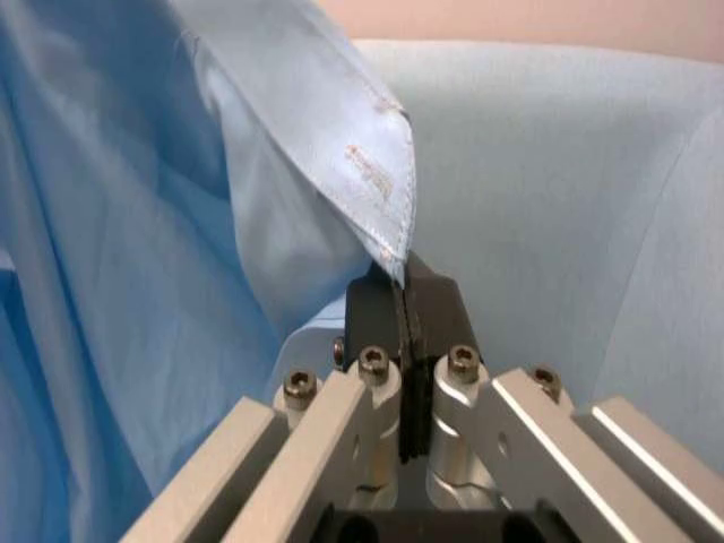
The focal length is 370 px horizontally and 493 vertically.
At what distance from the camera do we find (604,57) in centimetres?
44.1

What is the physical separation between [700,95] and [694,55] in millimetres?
86

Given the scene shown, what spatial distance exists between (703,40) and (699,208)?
0.634 ft

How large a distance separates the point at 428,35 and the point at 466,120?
0.139 metres

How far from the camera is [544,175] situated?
45.2cm

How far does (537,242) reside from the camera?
0.481 metres

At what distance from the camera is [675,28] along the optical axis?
441 mm

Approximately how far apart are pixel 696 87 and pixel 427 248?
326 millimetres

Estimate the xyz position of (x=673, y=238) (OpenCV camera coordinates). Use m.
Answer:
(0.321, -0.021, 0.373)

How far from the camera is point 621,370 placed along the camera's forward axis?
0.440 meters

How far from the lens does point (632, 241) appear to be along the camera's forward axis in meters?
0.420

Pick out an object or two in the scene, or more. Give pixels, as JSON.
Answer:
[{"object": "shirt", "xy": [136, 226]}]

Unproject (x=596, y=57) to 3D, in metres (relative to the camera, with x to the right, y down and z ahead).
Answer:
(0.287, -0.188, 0.443)

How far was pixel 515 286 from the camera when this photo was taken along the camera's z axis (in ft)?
1.688

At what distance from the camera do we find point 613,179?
421 millimetres
